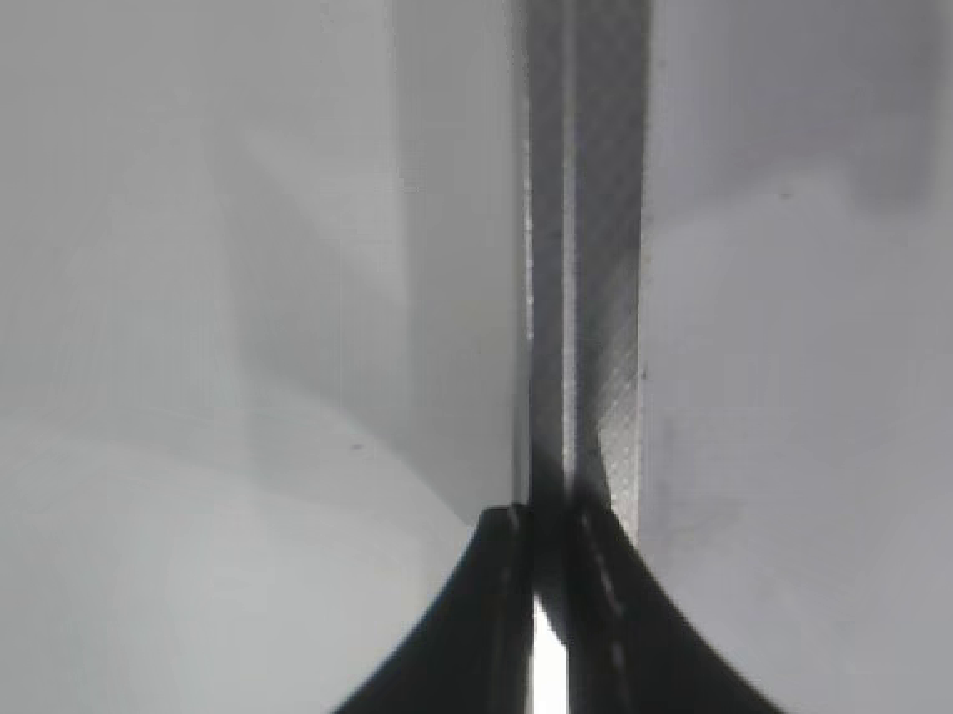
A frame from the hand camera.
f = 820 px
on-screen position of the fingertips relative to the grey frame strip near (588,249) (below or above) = below
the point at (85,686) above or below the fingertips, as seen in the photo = below
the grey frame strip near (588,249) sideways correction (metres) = right: 0.005
